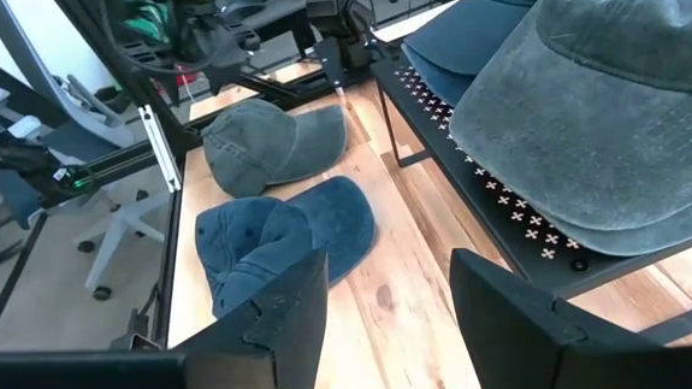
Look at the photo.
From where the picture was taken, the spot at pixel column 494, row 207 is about ten inches away.
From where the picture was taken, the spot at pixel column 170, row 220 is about twenty-four inches away.
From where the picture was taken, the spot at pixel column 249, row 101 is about twenty-four inches away.
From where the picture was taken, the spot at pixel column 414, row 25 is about thirty-two inches away.
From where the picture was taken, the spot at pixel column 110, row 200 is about eighty-six inches away.
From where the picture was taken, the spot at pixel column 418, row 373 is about fourteen inches away.
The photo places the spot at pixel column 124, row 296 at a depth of seventy-two inches.
